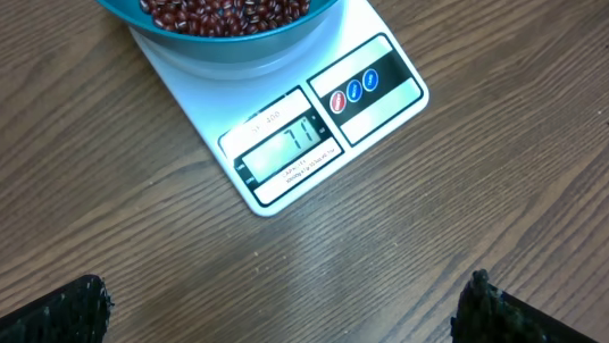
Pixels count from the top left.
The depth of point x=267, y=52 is 21.0cm.
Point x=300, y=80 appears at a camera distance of 25.0cm.
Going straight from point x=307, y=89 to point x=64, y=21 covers 18.8cm.
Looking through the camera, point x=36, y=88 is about 25.1cm away.
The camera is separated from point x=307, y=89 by 25.0cm.
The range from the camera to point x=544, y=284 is 27.3cm.
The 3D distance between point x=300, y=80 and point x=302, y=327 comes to 16.7cm.
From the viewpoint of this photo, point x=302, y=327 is 24.9cm away.
